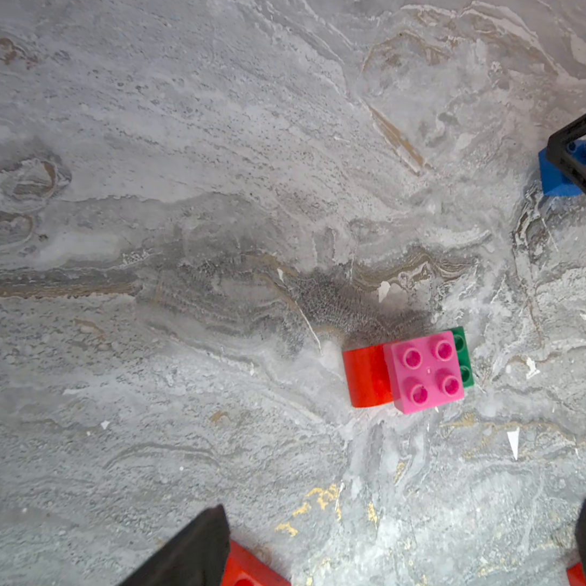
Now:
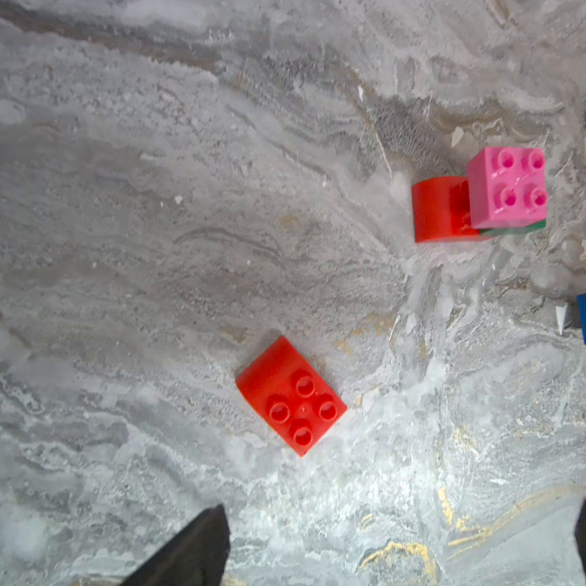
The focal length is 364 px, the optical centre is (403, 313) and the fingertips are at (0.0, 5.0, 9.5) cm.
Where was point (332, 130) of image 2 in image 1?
[255, 317]
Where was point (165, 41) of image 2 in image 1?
[80, 276]
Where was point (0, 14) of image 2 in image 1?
out of view
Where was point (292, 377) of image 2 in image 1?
out of view
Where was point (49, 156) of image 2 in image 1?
out of view
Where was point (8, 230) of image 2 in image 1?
out of view
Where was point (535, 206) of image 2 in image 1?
[448, 391]
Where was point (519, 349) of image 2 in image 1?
[474, 485]
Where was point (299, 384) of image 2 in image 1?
out of view
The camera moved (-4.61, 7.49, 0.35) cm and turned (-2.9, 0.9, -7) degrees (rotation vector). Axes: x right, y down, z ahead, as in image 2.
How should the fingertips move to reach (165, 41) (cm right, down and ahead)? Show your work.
Same point in image 1: (80, 276)
Lens distortion: small, but non-square pixels can throw off triangulation
Depth by eye: about 17.2 cm
Right of the camera: about -11.3 cm
Down from the camera: about -12.1 cm
Offset = (right, down, depth) - fingertips = (-11.3, -12.1, 17.2) - (0.0, 5.0, 9.5) = (-11.3, -17.1, 7.7) cm
Between the fingers? no
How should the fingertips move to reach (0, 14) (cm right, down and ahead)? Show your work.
Same point in image 1: out of view, so can't triangulate
Depth by eye: about 15.3 cm
Right of the camera: about -17.0 cm
Down from the camera: about -11.9 cm
Offset = (right, down, depth) - fingertips = (-17.0, -11.9, 15.3) - (0.0, 5.0, 9.5) = (-17.0, -16.9, 5.8) cm
Between the fingers? no
